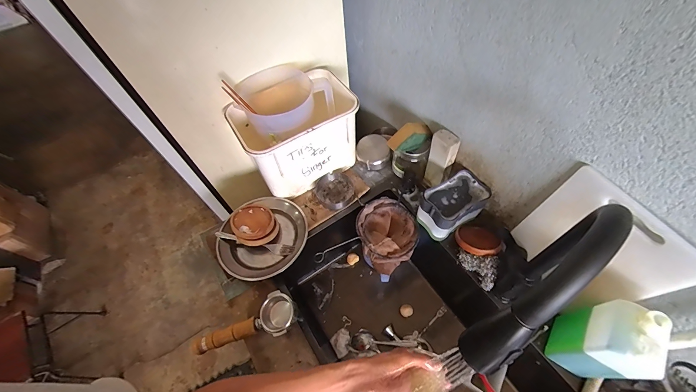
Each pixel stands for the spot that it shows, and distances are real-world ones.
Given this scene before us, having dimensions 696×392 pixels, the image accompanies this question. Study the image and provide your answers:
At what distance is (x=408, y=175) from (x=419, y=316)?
40.1 centimetres

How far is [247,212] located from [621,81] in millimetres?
705

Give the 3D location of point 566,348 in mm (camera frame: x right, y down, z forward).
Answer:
(384, 268, 515)

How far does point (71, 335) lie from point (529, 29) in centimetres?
225.9

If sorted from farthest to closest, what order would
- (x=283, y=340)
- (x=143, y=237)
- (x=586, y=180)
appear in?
(x=143, y=237) → (x=283, y=340) → (x=586, y=180)

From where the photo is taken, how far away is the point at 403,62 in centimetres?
69.5

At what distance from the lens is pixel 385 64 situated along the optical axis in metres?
0.756

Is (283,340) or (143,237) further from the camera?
(143,237)

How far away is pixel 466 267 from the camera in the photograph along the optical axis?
652 mm

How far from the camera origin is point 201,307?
63.85 inches

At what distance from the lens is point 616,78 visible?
0.357m

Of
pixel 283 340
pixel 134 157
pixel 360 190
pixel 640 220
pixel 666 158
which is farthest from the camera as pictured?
pixel 134 157

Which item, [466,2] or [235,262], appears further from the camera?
[235,262]

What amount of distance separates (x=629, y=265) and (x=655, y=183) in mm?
133

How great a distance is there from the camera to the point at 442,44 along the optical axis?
557 millimetres

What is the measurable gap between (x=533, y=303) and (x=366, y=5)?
705mm

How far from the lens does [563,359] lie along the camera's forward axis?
0.523 m

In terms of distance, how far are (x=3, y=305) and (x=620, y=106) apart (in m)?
2.498

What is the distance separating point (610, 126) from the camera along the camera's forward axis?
388 mm

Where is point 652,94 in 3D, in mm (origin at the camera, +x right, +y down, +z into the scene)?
(350, -117, 336)

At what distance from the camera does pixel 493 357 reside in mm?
333

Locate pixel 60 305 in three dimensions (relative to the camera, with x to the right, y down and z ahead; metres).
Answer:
(-1.653, 0.628, 1.683)
